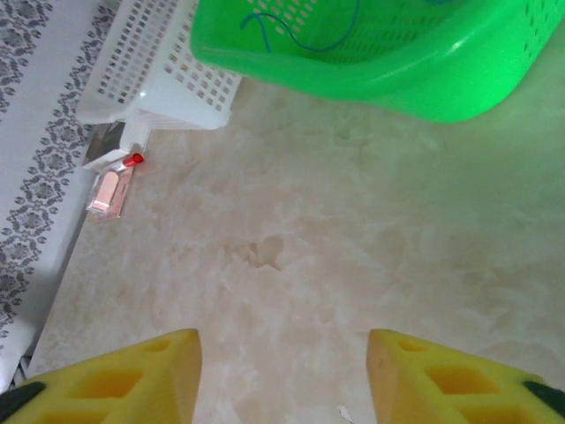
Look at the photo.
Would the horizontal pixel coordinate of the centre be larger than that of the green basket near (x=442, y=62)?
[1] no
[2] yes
[1] no
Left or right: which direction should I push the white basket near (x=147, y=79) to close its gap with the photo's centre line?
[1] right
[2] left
[1] right
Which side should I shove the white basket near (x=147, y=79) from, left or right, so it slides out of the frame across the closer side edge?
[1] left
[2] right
[2] right
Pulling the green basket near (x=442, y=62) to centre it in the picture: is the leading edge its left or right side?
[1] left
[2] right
[1] left
